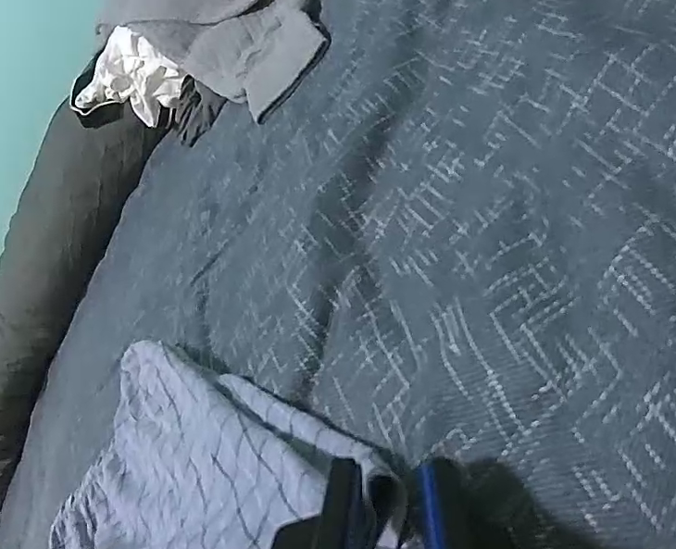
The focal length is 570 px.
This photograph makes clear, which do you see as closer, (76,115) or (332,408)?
(332,408)

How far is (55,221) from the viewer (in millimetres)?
818

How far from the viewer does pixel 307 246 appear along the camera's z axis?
208mm

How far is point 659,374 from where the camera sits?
0.092 metres

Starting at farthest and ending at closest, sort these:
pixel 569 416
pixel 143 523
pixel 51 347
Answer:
pixel 51 347
pixel 143 523
pixel 569 416

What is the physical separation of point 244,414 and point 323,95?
0.616ft

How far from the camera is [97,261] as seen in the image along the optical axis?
0.850 m

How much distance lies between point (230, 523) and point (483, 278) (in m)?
0.119

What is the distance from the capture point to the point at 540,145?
14.3 centimetres

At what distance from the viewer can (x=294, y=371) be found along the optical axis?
0.194m

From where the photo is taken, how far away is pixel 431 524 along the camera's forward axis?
3.76 inches

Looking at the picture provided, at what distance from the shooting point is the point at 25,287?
34.13 inches

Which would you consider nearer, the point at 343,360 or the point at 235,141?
the point at 343,360

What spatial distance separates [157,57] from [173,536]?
655mm

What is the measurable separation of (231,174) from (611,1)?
32.7 centimetres

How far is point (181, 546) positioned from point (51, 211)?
0.758 meters

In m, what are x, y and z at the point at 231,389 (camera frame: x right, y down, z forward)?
(-0.043, 0.045, 0.222)

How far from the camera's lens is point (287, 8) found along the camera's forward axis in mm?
437

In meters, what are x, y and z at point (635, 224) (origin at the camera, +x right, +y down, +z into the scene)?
(0.062, -0.012, 0.108)

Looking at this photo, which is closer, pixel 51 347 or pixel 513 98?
pixel 513 98

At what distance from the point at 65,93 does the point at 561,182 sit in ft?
3.693

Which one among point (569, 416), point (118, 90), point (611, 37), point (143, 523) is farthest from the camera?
point (118, 90)

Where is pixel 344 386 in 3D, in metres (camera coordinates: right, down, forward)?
(0.002, 0.034, 0.171)
